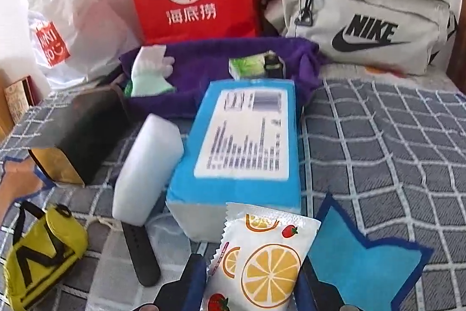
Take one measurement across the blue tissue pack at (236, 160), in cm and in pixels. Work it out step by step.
True span ≈ 8.5 cm
Edges: (178, 163), (298, 157)
Span in pixels = √((298 − 178)² + (163 − 157)²) = 120 px
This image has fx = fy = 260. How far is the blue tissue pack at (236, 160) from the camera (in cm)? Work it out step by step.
Depth = focal length × true span / span in pixels = 260 × 8.5 / 120 = 18.4 cm
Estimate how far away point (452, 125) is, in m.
0.287
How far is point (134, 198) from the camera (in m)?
0.186
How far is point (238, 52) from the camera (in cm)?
41.3
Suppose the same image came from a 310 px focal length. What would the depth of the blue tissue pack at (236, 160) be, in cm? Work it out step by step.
Depth = focal length × true span / span in pixels = 310 × 8.5 / 120 = 22.0 cm
